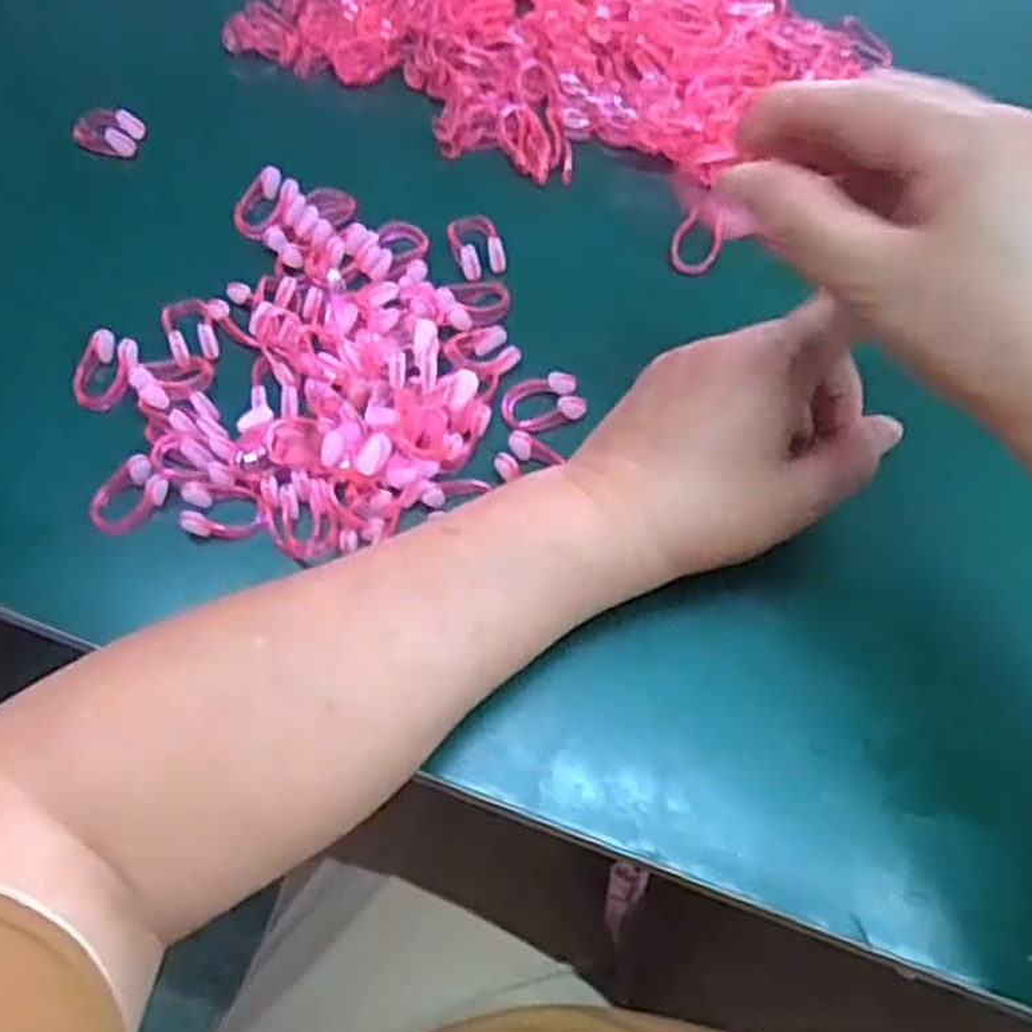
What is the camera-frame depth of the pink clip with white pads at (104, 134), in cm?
50.0
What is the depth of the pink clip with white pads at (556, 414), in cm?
42.7
